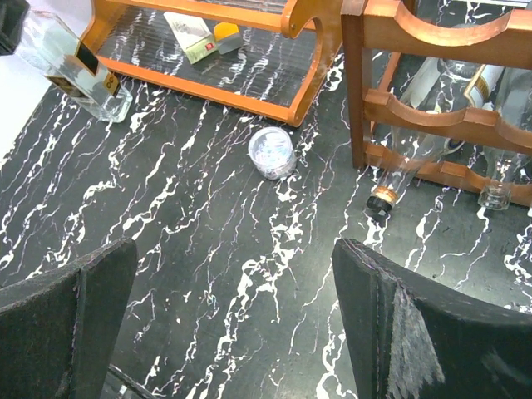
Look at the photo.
If this photo were rotated a quarter turn anticlockwise, which part would the black cap at (379, 207) end up in, top or bottom?
=> Top
To set a cup down right next to the rack at (526, 41), which side of the image should it go on, right or left?
=> Right
To tow the black cap at (379, 207) toward the nearer side edge of the picture, do you pull it left?
=> No
